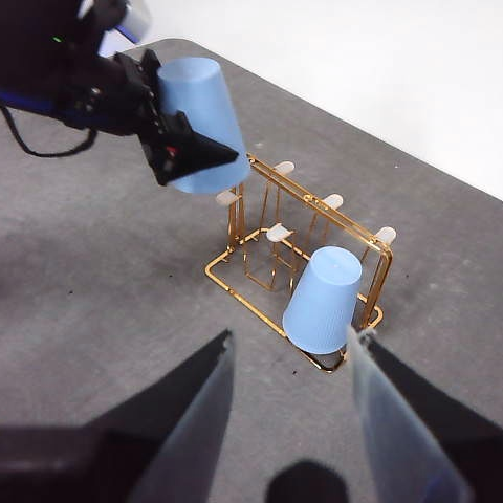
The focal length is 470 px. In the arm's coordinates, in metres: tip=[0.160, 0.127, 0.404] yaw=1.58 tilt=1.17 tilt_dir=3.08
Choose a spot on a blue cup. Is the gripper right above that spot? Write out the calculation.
Blue cup: at (319, 313)
Where the gripper would land: below the image
Error right in the image ~ 0.069 m
Error up in the image ~ 0.231 m
Image right, in the arm's axes = (cos(yaw), sin(yaw)) = (cos(1.58), sin(1.58)) = (-0.009, 1.000)
Image up, in the arm's axes = (-sin(yaw), cos(yaw)) = (-1.000, -0.009)
Move = error right * image right + error up * image up = 0.069 * (-0.009, 1.000) + 0.231 * (-1.000, -0.009) = (-0.232, 0.067) m
Target = tip + move = (0.160, 0.127) + (-0.232, 0.067) = (-0.072, 0.194) m
Distance to move = sqrt((-0.232)**2 + 0.067**2) = 0.241 m
Lined up (within 0.02 m)? 0.241 >= 0.02, so no
